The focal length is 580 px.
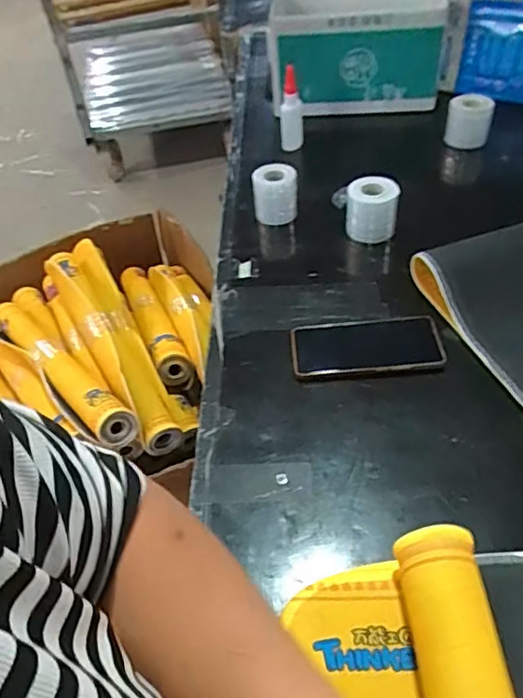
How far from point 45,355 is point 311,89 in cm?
65.6

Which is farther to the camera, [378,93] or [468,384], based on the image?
[378,93]

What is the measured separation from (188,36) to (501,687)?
266.6 cm

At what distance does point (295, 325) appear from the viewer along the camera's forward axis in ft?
2.32

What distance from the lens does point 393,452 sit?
0.56m

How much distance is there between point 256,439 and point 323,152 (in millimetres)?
706

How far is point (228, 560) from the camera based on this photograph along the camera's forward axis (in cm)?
33.9

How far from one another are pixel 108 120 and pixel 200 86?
446 mm

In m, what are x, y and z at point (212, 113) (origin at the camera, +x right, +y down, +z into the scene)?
(-0.225, -1.067, 2.687)

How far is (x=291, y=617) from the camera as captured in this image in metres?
0.43

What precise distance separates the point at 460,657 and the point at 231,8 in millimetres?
1614

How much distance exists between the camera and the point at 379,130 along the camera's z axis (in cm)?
110.0

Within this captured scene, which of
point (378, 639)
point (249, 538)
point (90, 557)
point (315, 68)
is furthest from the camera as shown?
point (315, 68)

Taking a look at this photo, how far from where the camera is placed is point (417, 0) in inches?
40.08

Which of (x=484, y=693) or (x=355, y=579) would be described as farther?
(x=355, y=579)

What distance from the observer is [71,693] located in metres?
0.19

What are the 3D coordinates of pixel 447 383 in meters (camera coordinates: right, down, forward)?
(0.198, 0.037, 0.612)

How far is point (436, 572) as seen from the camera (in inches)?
15.35

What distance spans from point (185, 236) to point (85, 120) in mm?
1300

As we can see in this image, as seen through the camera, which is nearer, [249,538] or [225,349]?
[249,538]

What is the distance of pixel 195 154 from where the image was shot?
270.1cm

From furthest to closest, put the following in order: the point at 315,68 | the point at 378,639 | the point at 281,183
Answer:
the point at 315,68
the point at 281,183
the point at 378,639

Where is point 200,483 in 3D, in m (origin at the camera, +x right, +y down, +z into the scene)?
(-0.059, 0.131, 0.556)
